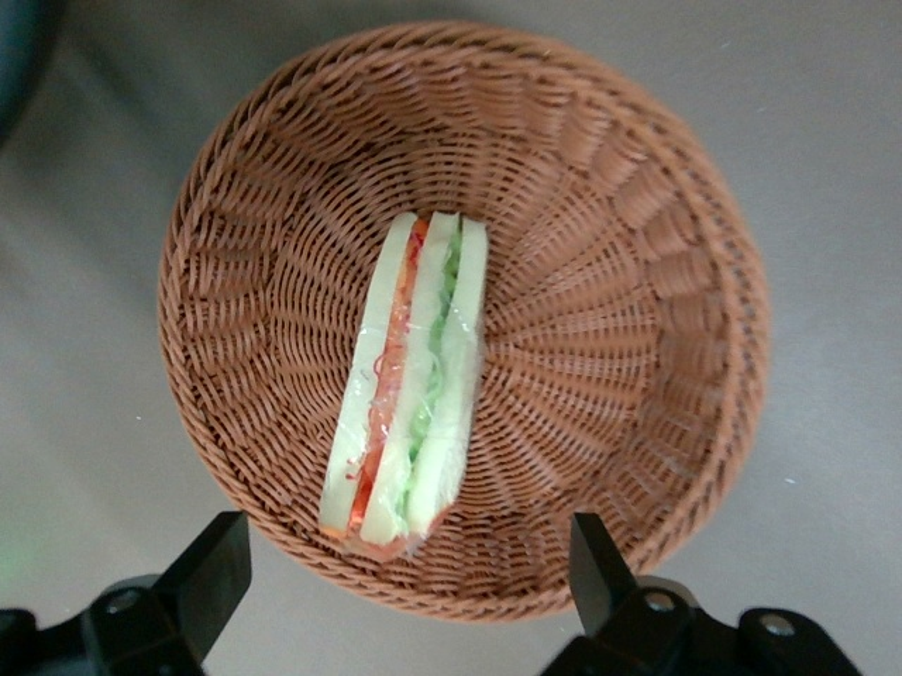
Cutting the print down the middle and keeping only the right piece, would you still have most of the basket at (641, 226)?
Yes
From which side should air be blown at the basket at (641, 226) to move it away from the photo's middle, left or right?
Left
